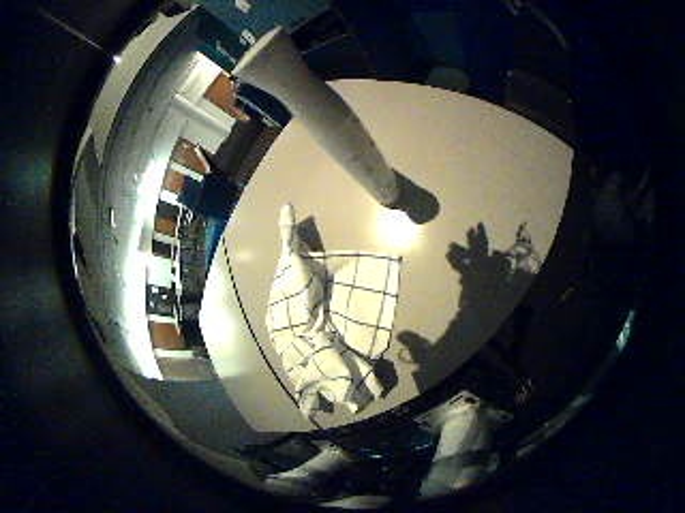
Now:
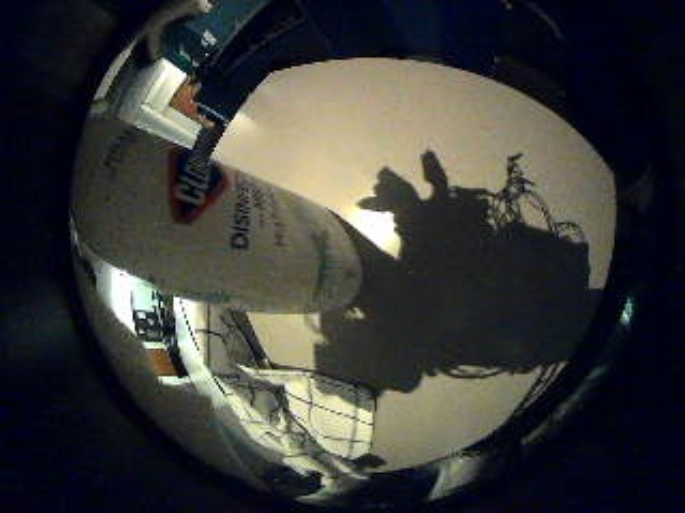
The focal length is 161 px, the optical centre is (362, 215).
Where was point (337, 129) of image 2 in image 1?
[386, 126]
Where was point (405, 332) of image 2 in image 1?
[418, 213]
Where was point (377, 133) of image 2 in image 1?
[407, 129]
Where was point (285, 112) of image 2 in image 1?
hidden
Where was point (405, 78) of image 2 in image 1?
[424, 99]
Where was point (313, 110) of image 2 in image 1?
[370, 114]
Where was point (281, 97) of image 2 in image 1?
hidden
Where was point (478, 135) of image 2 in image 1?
[457, 130]
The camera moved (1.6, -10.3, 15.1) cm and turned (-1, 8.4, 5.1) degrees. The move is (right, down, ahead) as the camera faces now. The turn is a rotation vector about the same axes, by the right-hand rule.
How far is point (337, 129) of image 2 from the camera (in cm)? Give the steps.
Same point in image 1: (386, 126)
Lens distortion: too large to triangulate
Depth: about 17.5 cm
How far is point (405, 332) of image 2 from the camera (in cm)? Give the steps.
Same point in image 1: (418, 213)
Lens distortion: too large to triangulate
Depth: about 10.4 cm
